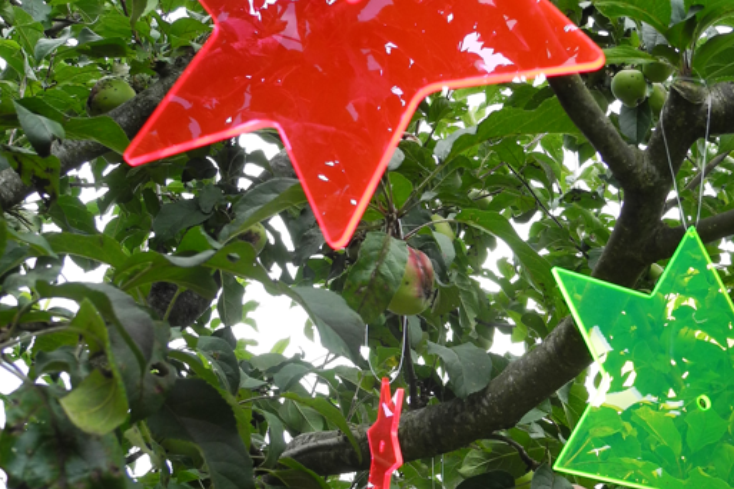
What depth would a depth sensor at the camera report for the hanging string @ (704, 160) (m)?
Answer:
0.776 m from the camera.
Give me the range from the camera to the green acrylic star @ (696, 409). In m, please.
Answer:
Roughly 0.718 m.
